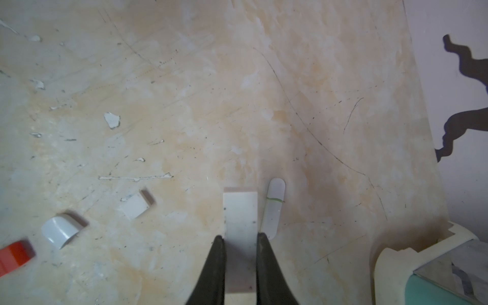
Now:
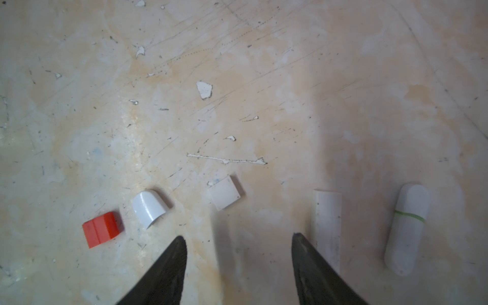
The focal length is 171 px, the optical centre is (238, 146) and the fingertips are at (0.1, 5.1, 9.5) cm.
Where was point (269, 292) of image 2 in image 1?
[179, 274]
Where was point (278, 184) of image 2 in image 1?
[183, 192]
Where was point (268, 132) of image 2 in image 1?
[173, 152]
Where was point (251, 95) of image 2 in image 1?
[156, 123]
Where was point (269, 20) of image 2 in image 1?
[169, 60]
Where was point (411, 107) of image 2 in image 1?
[275, 126]
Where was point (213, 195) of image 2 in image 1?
[124, 209]
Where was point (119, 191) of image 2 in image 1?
[26, 220]
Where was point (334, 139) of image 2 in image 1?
[225, 152]
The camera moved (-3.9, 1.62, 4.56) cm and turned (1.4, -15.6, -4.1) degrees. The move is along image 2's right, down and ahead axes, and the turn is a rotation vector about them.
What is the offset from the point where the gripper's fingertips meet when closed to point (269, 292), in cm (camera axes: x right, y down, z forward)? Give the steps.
Match in image 1: (179, 274)
Lens distortion: small
Corrected for the turn = (179, 274) rotated by (-1.4, 15.6, 4.1) degrees = (219, 270)
Disparity in x = 219 − 269 = -50 px
Pixels from centre = 219 − 238 = -19 px
Depth = (focal length × move right − pixels from centre × move ahead) ÷ disparity = (171 × (-3.9) − (-19) × 4.56) ÷ (-50) = (-666.9 − (-86.64)) ÷ (-50) = -580.26 ÷ (-50) = 11.6 cm
Right of the camera ≈ 2.1 cm
Down from the camera ≈ 9.3 cm
Offset = (right, down, depth) − fingertips = (2.1, 9.3, 11.6) − (0.1, 5.1, 9.5) = (2.0, 4.2, 2.1) cm
If I closed now, would that point be between the fingertips? no
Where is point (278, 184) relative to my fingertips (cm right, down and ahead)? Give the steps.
Match in image 1: (183, 192)
Lens distortion: small
Corrected for the turn = (183, 192) rotated by (-1.4, 15.6, 4.1) degrees = (228, 192)
Disparity in x = 228 − 278 = -50 px
Pixels from centre = 228 − 238 = -10 px
Depth = (focal length × move right − pixels from centre × move ahead) ÷ disparity = (171 × (-3.9) − (-10) × 4.56) ÷ (-50) = (-666.9 − (-45.6)) ÷ (-50) = -621.3 ÷ (-50) = 12.4 cm
Right of the camera ≈ 2.9 cm
Down from the camera ≈ 2.6 cm
Offset = (right, down, depth) − fingertips = (2.9, 2.6, 12.4) − (0.1, 5.1, 9.5) = (2.8, -2.5, 2.9) cm
If I closed now, would that point be between the fingertips? no
